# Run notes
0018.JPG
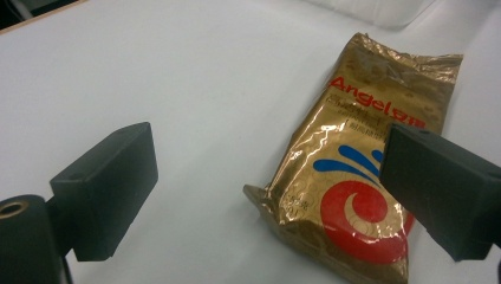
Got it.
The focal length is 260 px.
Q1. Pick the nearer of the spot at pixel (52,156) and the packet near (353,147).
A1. the packet near (353,147)

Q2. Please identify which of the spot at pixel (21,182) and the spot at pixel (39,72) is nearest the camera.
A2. the spot at pixel (21,182)

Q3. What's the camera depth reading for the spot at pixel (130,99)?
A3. 9 in

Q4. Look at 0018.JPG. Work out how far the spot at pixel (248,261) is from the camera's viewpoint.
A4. 6 in

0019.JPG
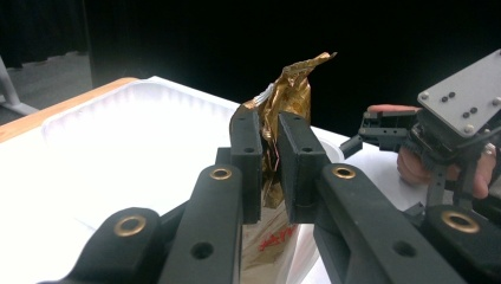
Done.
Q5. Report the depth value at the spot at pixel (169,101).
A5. 16 in

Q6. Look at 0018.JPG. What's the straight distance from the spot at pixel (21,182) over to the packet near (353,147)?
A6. 9 in

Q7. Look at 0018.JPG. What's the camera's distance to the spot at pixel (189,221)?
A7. 6 in

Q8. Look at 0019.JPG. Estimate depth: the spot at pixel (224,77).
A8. 48 in

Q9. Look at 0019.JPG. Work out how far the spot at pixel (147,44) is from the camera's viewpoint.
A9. 52 in

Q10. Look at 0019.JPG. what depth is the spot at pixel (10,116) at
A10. 54 in

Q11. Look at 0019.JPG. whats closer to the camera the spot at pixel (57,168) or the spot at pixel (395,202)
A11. the spot at pixel (57,168)

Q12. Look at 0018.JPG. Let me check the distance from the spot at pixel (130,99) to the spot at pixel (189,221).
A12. 5 in

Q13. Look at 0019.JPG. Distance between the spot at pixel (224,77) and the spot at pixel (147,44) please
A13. 18 in

